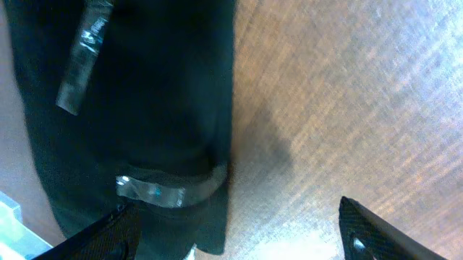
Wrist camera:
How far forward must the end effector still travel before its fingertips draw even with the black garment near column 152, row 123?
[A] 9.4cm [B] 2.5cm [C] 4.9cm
C

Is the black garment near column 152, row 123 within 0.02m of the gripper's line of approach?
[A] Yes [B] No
B

